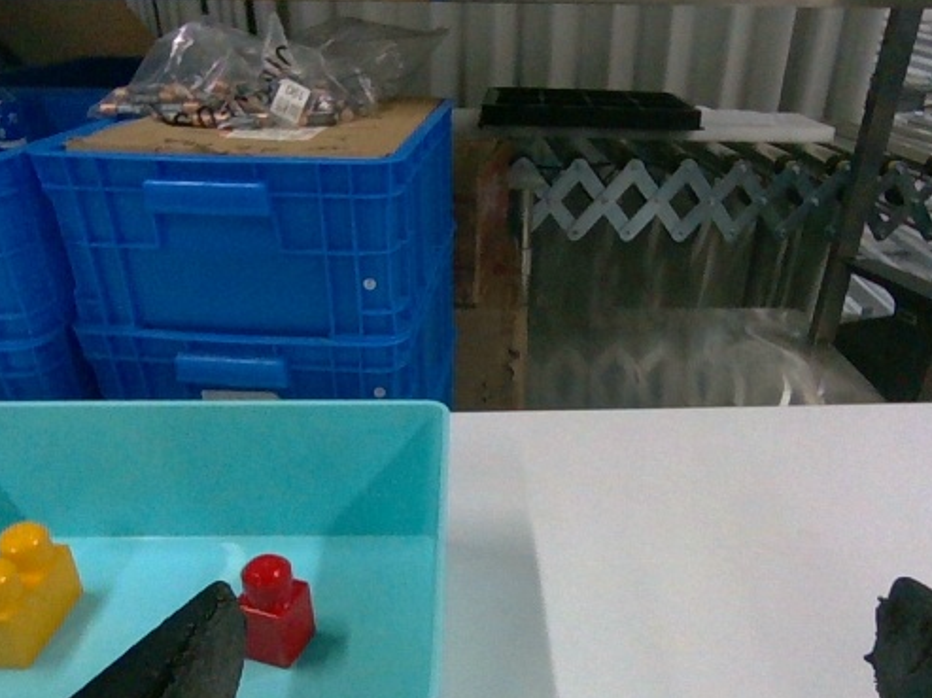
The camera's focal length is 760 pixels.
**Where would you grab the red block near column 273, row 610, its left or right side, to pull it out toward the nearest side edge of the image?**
Left

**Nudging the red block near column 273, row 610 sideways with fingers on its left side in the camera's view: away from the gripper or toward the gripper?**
Toward the gripper

